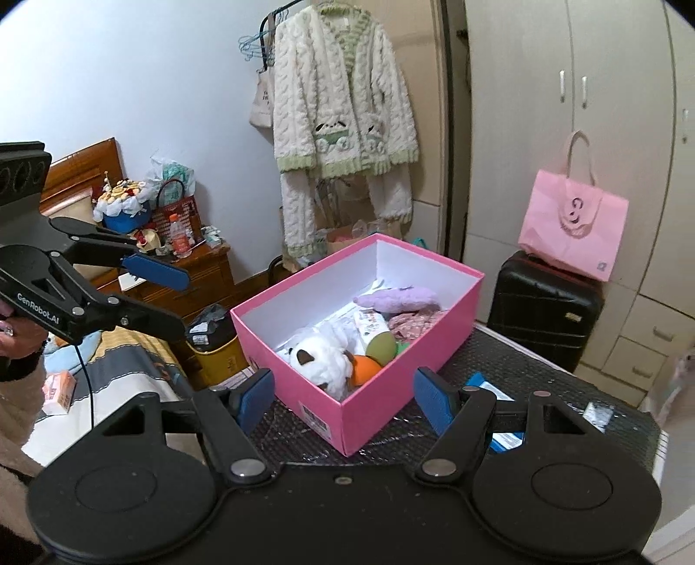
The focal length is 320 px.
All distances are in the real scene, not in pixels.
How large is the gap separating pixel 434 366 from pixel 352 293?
0.206 metres

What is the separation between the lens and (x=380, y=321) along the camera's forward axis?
1.590 ft

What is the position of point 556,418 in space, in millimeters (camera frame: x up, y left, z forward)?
(-32, -59, 71)

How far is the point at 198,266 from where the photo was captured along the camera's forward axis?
114.4 centimetres

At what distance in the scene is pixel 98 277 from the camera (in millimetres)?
1010

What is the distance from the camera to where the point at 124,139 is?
1.011 m

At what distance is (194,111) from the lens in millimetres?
1161

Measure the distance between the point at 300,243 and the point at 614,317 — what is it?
1.196 meters

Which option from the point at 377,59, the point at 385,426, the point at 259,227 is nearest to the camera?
the point at 385,426

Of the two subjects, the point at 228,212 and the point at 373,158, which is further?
the point at 228,212

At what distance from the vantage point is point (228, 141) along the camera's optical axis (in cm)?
134.0

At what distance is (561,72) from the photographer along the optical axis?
60.4cm

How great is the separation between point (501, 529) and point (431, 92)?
133.2 centimetres

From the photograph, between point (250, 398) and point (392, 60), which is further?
point (392, 60)

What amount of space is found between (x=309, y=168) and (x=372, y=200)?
0.435m

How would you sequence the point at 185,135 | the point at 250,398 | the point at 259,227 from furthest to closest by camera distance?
the point at 259,227
the point at 185,135
the point at 250,398

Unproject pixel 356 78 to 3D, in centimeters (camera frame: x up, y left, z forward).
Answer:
(77.2, -4.7, 92.6)

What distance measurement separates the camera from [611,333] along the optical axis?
2.872ft

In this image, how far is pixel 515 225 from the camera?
98.6 centimetres

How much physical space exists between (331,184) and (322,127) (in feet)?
2.062

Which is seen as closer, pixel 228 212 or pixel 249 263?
pixel 228 212

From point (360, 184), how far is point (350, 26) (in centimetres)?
74.3

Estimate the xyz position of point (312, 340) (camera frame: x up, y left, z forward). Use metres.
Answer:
(-0.044, 0.035, 0.369)
